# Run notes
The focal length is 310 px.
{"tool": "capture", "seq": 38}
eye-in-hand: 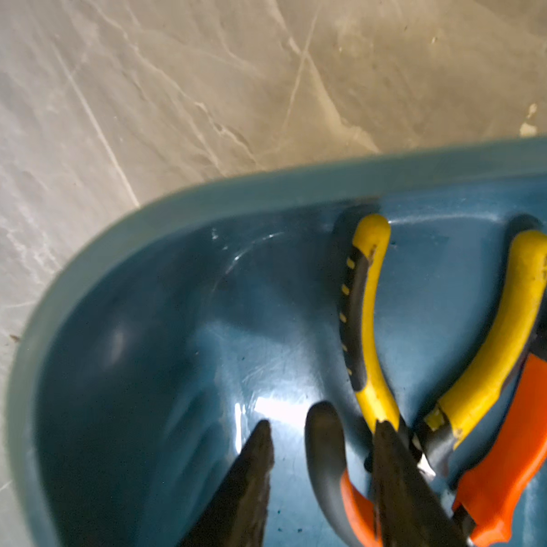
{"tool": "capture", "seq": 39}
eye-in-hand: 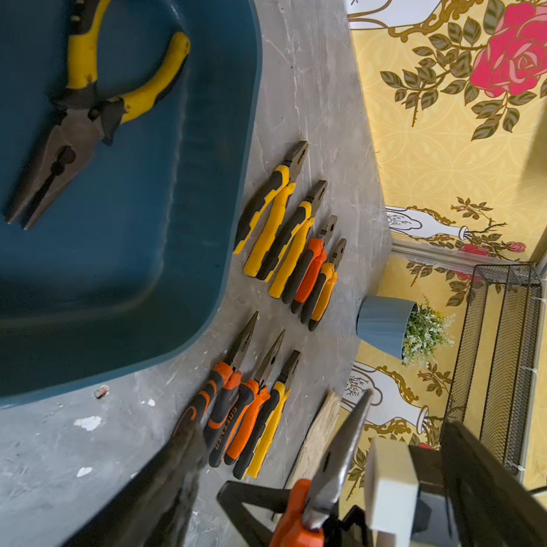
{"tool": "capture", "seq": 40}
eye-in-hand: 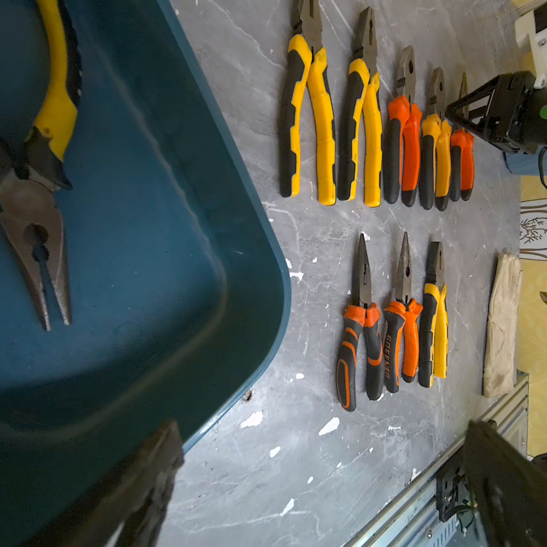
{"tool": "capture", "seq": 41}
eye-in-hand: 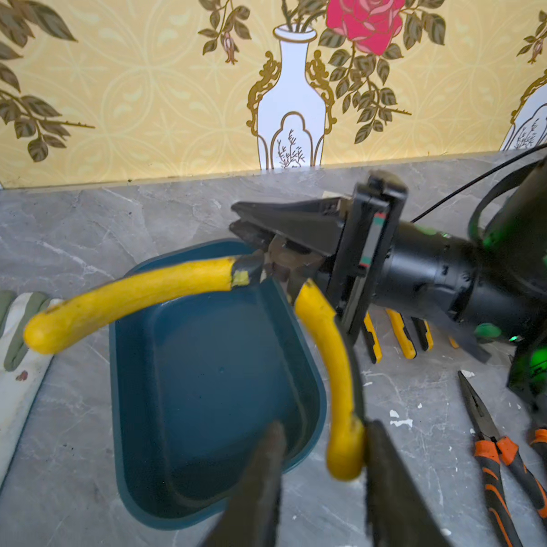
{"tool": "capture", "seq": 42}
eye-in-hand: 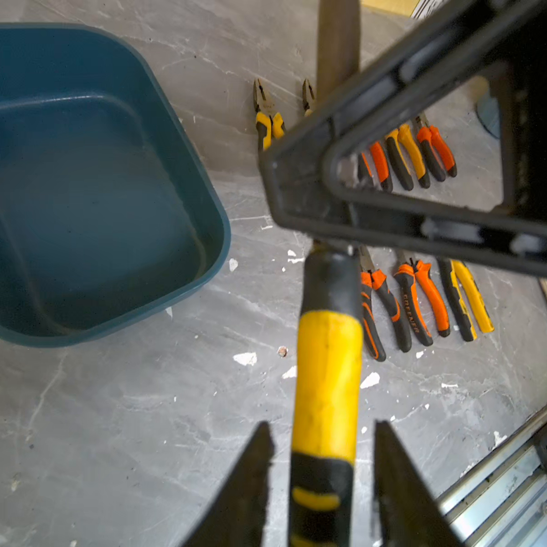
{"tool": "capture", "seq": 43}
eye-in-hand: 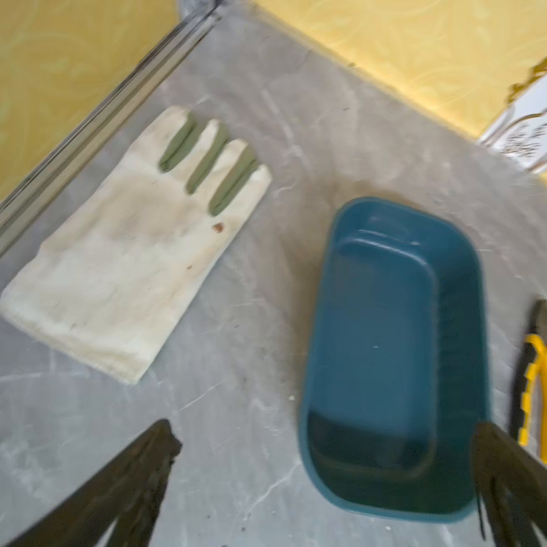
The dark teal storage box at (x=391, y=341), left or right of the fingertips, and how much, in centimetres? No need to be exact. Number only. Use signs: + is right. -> +8
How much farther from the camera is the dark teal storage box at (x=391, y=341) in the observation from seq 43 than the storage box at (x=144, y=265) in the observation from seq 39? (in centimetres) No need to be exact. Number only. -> 8
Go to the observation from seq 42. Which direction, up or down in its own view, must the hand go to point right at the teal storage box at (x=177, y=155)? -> up
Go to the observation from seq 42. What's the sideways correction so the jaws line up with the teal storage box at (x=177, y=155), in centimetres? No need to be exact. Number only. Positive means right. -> -13
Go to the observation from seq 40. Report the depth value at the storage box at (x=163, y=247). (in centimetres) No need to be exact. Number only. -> 19
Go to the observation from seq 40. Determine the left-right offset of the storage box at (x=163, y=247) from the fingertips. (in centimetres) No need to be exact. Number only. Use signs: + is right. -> -10
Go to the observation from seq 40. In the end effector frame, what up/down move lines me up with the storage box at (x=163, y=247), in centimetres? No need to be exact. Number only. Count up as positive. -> +1
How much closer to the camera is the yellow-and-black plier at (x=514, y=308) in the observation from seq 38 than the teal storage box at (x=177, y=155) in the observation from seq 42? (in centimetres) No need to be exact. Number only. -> 18
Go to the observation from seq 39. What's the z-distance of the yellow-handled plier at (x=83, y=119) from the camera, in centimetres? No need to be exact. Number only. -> 18
